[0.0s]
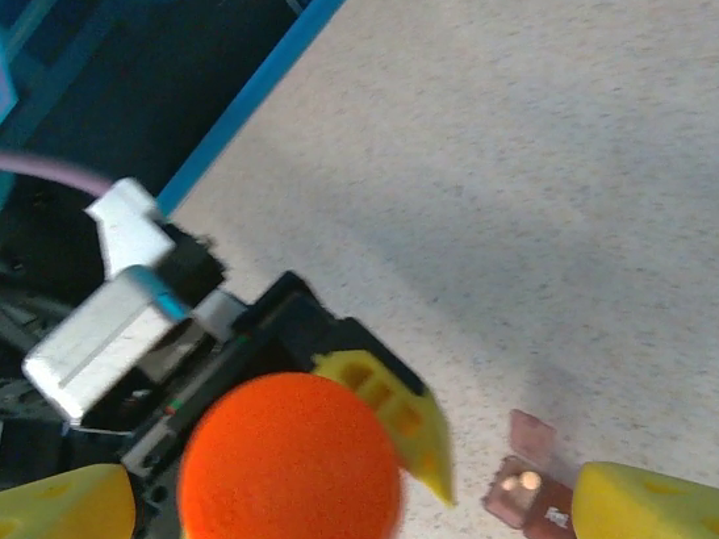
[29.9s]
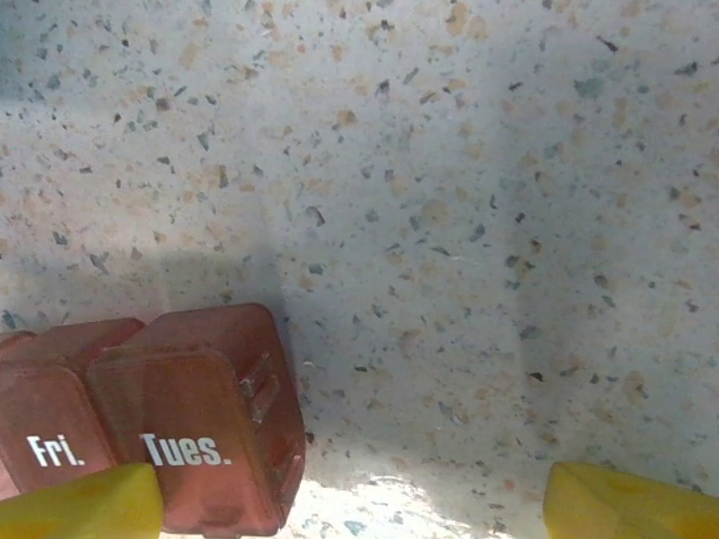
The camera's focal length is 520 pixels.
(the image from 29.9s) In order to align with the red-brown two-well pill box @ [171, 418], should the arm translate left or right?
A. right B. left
B
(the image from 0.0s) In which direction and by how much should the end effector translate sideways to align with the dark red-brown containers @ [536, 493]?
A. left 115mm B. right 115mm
B
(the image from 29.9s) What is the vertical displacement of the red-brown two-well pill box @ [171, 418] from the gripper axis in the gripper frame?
up 17mm
